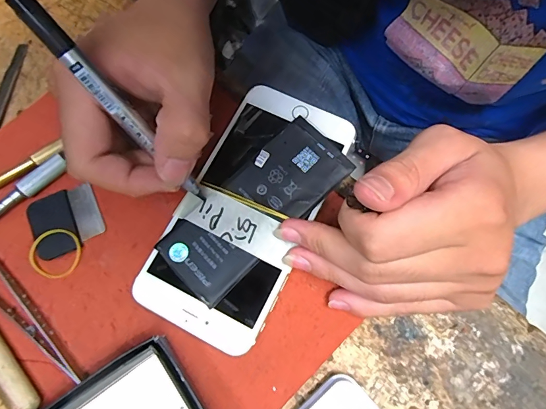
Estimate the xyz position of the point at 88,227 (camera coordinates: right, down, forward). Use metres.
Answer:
(-0.113, 0.014, 0.231)

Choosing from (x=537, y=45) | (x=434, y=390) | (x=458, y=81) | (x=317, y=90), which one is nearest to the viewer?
(x=434, y=390)

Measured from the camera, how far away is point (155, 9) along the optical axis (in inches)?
7.98

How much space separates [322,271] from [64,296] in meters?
0.151

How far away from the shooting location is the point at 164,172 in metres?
0.192

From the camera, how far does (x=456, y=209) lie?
159 millimetres

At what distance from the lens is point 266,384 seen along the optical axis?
0.663 ft

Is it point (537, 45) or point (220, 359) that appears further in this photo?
point (537, 45)

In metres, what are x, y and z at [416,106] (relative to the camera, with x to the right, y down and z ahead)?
(0.143, -0.097, 0.373)

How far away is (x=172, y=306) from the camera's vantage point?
0.688 ft

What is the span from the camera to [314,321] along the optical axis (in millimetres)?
211

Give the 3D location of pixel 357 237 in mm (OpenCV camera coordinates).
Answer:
(38, 15, 168)

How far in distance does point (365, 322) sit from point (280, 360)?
5.3 centimetres

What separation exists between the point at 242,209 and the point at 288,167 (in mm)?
38

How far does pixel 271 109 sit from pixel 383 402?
0.184m

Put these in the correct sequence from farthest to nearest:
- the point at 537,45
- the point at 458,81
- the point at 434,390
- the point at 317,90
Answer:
the point at 317,90 → the point at 458,81 → the point at 537,45 → the point at 434,390

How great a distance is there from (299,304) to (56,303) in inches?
5.57

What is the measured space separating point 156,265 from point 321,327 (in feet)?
0.330

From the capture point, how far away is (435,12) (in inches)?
11.39

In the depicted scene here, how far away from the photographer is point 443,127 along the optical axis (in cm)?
18.6

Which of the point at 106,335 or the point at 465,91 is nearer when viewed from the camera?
the point at 106,335

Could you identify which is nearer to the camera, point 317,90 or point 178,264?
point 178,264

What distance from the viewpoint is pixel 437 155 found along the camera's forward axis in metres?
0.175
